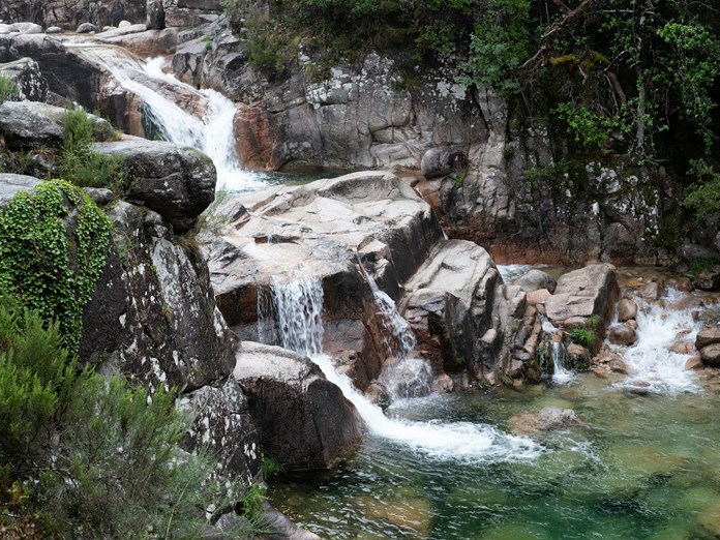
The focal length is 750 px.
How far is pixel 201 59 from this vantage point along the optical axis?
75.3 ft

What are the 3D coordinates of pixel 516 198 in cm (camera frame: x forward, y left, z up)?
(1891, -395, 182)

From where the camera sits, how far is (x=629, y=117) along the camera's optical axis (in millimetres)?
18157

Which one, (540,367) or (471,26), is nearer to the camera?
(540,367)

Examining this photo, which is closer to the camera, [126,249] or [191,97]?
[126,249]

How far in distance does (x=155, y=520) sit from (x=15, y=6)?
91.6 ft

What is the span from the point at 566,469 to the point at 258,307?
5.27 meters

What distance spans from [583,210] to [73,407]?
617 inches

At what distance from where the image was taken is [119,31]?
25490 millimetres

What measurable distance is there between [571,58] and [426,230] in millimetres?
6010

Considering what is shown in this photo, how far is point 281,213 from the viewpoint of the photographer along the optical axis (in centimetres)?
1527

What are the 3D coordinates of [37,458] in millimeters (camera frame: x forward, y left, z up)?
(4755, 2071, -1214)

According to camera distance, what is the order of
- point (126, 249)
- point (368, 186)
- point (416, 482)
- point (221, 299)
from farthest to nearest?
1. point (368, 186)
2. point (221, 299)
3. point (416, 482)
4. point (126, 249)

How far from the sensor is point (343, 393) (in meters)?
11.4

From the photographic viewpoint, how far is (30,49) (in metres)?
19.8

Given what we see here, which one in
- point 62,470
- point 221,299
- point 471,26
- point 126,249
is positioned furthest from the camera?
point 471,26

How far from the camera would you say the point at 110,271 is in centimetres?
670

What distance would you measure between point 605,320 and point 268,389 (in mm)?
8621

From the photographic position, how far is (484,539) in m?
8.57

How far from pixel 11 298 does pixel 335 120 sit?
53.7 ft

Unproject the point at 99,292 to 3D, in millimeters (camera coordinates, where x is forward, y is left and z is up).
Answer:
(6532, 2294, -196)

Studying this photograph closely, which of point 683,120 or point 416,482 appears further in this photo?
point 683,120

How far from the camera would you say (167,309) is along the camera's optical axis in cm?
761
